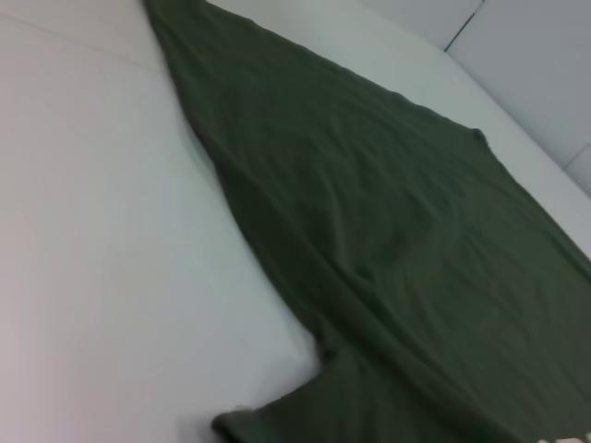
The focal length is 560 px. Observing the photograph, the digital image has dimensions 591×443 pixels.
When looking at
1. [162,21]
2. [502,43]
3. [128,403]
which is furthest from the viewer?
[502,43]

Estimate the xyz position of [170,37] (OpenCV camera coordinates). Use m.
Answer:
(-0.093, -0.148, 0.444)

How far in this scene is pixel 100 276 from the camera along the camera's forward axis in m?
0.226

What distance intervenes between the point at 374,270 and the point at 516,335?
128mm

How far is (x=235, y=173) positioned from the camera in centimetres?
33.9

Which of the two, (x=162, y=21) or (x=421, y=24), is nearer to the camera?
(x=162, y=21)

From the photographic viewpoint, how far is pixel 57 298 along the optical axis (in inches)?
8.15

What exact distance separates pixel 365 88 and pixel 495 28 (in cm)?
69.8

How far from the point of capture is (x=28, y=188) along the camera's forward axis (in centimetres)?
24.0

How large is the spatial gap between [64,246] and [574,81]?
1.057m

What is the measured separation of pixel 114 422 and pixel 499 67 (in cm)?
116.4

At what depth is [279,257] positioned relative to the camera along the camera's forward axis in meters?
0.303

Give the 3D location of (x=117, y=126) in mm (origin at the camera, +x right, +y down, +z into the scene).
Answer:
(-95, -55, 314)

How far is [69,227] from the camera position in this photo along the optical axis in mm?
237

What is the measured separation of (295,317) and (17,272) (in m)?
0.126

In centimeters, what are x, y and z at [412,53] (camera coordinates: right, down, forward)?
(22.1, -31.1, 102.0)

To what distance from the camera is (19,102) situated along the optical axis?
282 millimetres

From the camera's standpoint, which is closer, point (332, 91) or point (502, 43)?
point (332, 91)

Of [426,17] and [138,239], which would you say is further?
[426,17]

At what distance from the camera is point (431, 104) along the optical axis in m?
0.801

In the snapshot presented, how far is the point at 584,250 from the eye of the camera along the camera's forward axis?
0.672 m

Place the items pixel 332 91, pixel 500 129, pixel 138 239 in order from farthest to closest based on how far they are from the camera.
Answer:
pixel 500 129
pixel 332 91
pixel 138 239

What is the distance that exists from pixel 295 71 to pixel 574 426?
1.252 ft
